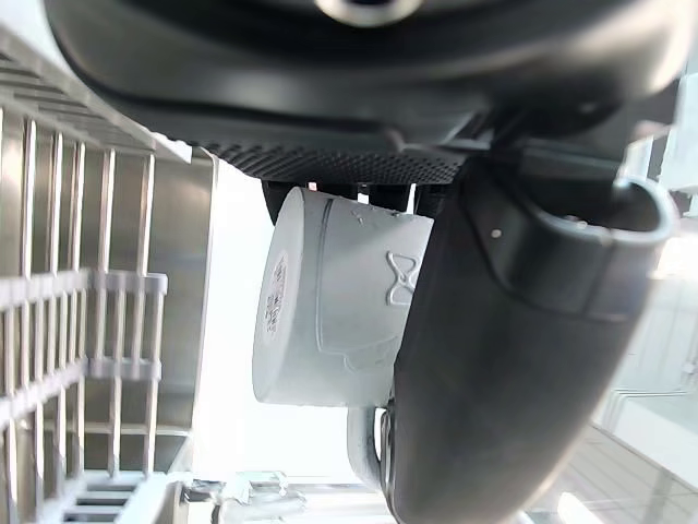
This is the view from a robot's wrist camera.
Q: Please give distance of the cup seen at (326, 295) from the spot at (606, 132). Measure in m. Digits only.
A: 0.062
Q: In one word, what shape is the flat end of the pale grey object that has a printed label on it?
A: Round
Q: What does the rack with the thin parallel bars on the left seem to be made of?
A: The bars look like shiny metal.
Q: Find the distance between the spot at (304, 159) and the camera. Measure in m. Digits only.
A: 0.071
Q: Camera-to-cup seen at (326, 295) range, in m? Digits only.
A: 0.082
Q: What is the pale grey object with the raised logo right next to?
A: the black gripper
